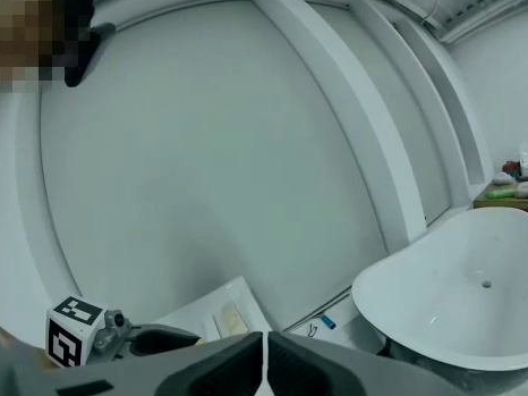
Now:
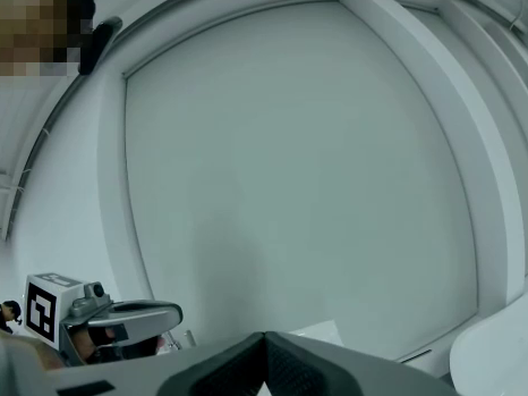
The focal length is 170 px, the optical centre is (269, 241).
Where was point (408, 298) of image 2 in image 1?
[314, 251]
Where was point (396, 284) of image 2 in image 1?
[299, 240]
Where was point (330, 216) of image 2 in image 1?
[229, 190]
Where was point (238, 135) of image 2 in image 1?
[144, 129]
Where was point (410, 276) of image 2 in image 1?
[311, 231]
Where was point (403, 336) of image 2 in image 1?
[320, 285]
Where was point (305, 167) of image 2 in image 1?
[204, 151]
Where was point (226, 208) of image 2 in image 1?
[137, 196]
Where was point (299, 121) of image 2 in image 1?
[198, 112]
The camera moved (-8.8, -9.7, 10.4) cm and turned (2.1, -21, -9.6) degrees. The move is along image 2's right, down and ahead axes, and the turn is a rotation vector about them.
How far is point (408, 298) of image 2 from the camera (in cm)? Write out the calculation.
Same point in image 1: (314, 251)
Lens distortion: too large to triangulate
Estimated depth ≈ 54.3 cm
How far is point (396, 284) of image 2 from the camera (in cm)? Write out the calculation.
Same point in image 1: (299, 240)
Lens distortion: too large to triangulate
Estimated depth ≈ 54.8 cm
